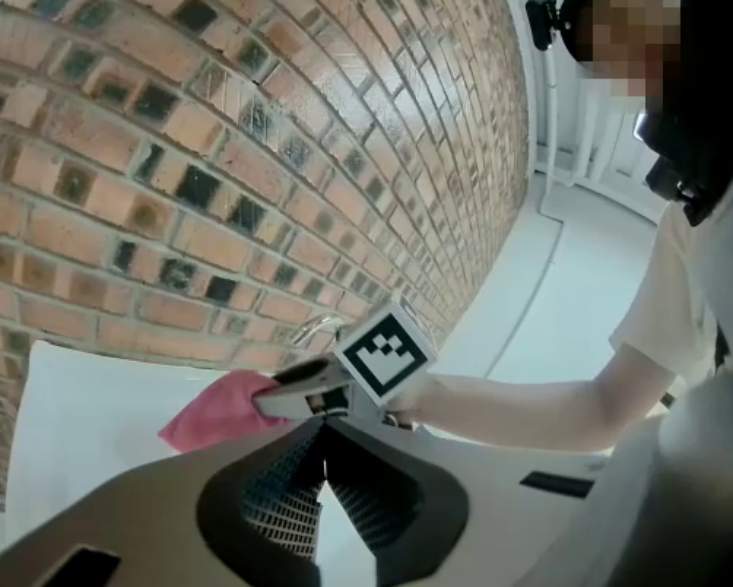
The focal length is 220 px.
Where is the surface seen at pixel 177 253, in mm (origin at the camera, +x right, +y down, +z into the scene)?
(-251, -59, 228)

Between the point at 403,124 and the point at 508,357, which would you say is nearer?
the point at 403,124

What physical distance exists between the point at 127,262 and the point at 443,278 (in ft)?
3.29

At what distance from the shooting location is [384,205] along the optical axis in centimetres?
47.8

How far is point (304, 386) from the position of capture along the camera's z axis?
19.9cm

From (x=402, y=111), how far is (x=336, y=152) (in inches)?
7.49

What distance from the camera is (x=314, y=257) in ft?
1.34

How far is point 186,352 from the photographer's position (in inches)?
11.53

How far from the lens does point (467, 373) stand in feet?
4.96

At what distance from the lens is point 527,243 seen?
5.050ft

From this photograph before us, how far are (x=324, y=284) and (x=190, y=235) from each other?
278 millimetres

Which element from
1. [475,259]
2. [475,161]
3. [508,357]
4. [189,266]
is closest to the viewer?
[189,266]

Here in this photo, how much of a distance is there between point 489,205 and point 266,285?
3.553 ft

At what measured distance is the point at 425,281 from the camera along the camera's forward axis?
0.83 meters

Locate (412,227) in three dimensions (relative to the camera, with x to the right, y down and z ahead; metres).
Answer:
(0.128, -0.182, 0.597)

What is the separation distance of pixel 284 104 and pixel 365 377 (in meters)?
0.35

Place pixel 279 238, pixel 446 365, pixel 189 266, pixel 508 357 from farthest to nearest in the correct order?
pixel 446 365, pixel 508 357, pixel 279 238, pixel 189 266

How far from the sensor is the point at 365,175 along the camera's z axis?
402 mm

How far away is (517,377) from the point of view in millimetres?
1348

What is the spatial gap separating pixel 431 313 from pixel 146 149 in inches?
43.62

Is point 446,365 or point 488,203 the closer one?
point 488,203

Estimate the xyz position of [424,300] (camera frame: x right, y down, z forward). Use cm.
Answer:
(23.9, 2.6, 91.2)

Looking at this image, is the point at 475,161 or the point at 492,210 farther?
the point at 492,210
